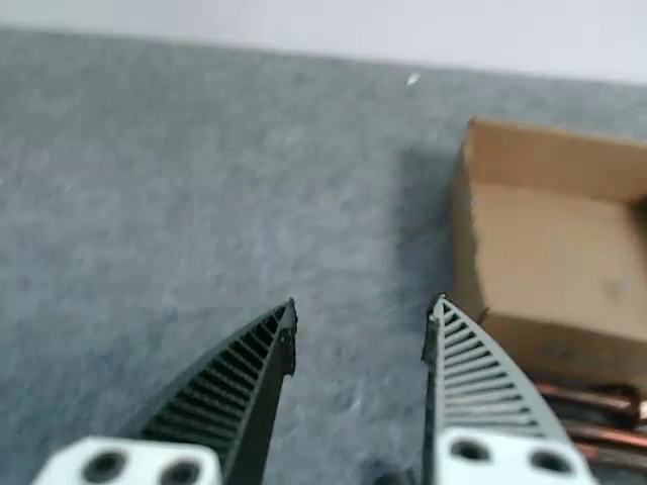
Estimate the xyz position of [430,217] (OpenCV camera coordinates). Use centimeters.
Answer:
(7.3, -1.6, 31.1)

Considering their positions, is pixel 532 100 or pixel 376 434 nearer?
pixel 376 434

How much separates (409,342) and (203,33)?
0.362 m

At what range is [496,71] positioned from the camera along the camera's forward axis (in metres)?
0.443

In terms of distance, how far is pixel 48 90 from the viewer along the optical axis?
1.264 feet

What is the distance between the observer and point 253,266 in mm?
275

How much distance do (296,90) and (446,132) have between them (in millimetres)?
136

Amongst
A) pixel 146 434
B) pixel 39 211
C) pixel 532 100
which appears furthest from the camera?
pixel 532 100

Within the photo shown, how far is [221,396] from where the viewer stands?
0.094m

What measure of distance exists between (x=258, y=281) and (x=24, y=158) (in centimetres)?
20.4

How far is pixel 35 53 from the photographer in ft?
1.389

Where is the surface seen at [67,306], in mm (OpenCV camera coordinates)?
(-141, 36, 251)

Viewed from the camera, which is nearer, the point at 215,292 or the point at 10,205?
the point at 215,292

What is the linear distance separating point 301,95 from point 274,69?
0.049 meters

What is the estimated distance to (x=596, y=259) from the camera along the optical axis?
29.2 centimetres

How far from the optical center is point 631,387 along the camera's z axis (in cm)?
22.6

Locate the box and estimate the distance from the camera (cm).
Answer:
(556,343), 21.3 cm

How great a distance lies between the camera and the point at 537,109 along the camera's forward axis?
0.404 m
